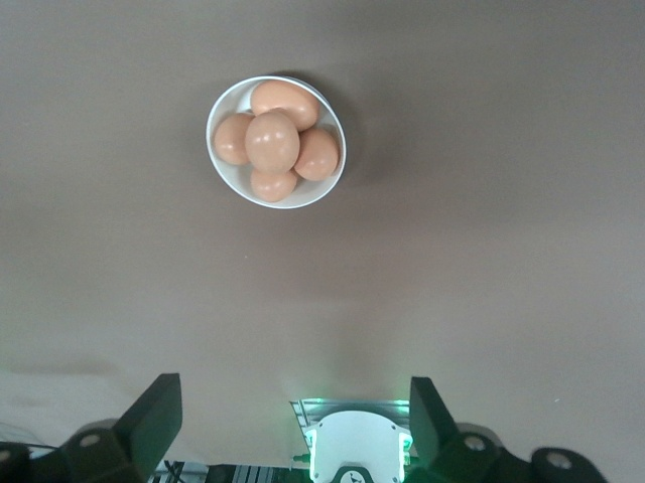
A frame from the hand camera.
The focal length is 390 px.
how far away is the orange-brown egg located at (274, 95) from the camera in this shot
I need it in millimetres. A rough figure will do.
Answer:
307 mm
To have my jaws aim straight at the white bowl located at (234, 101), which way in my camera view: up or down?
Answer:
up
Which way, and how far, should the hand shift sideways to be centered on the orange-brown egg located at (274, 95)? I need it in millimetres. A rough figure will do.
Answer:
left: 27 mm
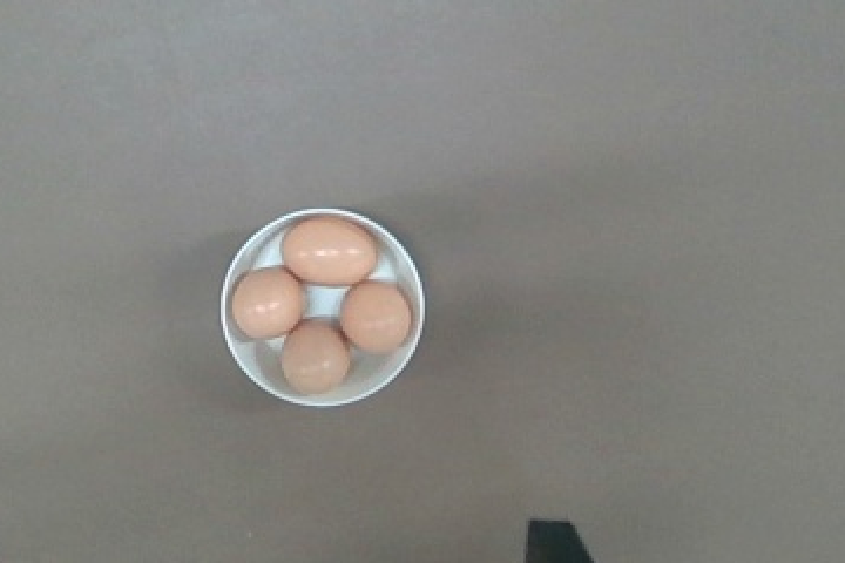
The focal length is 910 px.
how far away is the top egg located at (329, 252) from the camera in this shot
I need it in millimetres. A rough figure will do.
Answer:
534 mm
Which way, and how far, should the hand shift sideways to be centered on the orange-brown egg located at (313, 357)? I need it in millimetres. A rough figure will do.
Answer:
right: 6 mm
